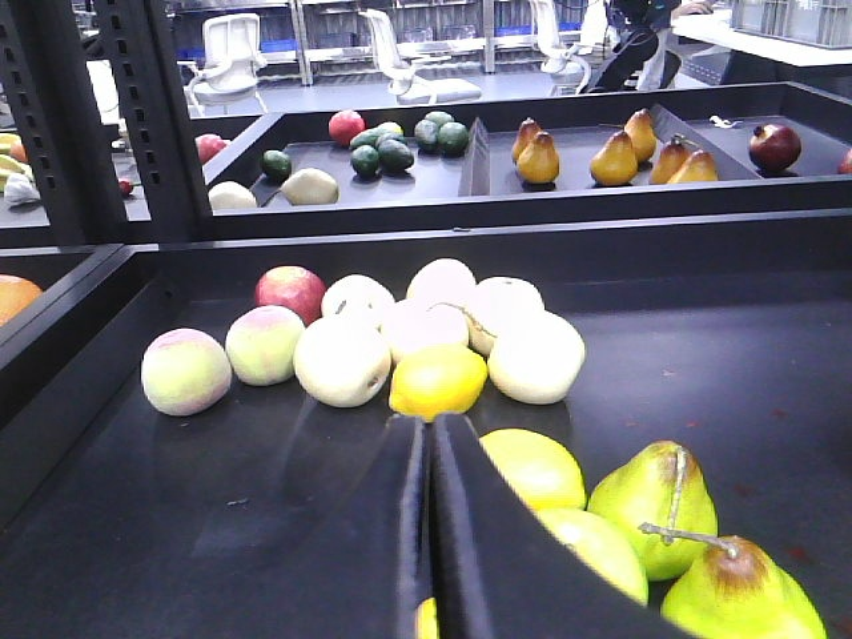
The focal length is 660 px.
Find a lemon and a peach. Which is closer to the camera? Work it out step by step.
Lemon: pixel (437, 380), depth ≈ 54.4 cm
Peach: pixel (264, 344), depth ≈ 61.8 cm
Compare the depths: 54.4 < 61.8
Answer: lemon
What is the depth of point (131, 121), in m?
0.769
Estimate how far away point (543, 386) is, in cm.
55.2
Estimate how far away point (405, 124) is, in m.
1.532
